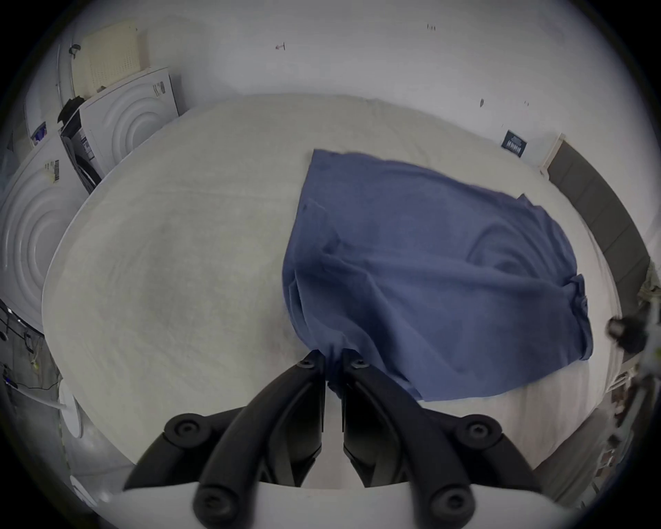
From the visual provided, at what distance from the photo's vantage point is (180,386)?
0.12m

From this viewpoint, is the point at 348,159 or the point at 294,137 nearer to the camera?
the point at 348,159

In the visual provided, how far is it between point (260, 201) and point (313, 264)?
0.11m

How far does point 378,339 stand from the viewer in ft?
0.50

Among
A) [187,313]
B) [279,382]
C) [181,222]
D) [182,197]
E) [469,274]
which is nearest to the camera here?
[279,382]

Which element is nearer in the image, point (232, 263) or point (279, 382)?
point (279, 382)

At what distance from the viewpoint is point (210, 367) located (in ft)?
0.43

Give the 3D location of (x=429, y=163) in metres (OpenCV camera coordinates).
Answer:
(0.192, -0.199, 0.319)

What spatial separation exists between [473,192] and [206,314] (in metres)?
0.43

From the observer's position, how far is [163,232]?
195 millimetres

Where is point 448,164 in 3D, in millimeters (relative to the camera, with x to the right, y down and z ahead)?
(249, -213, 333)

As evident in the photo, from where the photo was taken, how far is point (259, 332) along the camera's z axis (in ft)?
0.49

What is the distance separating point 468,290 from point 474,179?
0.30 metres

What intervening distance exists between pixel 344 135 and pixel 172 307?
15.86 inches

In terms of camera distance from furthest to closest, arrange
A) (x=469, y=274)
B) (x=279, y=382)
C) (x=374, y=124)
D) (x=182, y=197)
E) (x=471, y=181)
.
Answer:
(x=374, y=124), (x=471, y=181), (x=182, y=197), (x=469, y=274), (x=279, y=382)

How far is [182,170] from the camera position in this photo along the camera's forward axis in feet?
0.87

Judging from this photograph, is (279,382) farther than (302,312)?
No

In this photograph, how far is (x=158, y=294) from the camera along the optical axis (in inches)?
6.07

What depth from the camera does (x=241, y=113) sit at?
44.7 centimetres

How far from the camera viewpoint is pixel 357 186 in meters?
0.25

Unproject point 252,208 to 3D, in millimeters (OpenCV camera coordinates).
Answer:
(-95, -68, 220)

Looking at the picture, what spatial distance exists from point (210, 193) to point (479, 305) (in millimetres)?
369

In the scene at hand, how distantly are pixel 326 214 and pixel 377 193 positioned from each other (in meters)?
0.08
